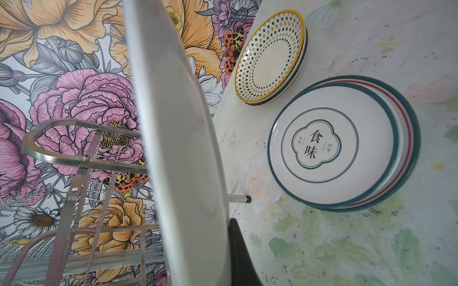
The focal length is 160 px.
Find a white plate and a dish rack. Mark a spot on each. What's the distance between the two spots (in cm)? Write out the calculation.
White plate: pixel (330, 180), depth ≈ 24.4 cm
Dish rack: pixel (75, 265), depth ≈ 58.7 cm
Offset across the image ≈ 79.4 cm
Depth offset = 58.7 - 24.4 = 34.3 cm
Distance = sqrt(offset across the image^2 + depth offset^2) = sqrt(79.4^2 + 34.3^2) = 86.5 cm
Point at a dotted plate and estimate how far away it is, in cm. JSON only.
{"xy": [271, 54], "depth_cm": 40.6}
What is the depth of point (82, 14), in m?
0.395
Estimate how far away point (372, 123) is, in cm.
22.0
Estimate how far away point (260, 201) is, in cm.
36.5
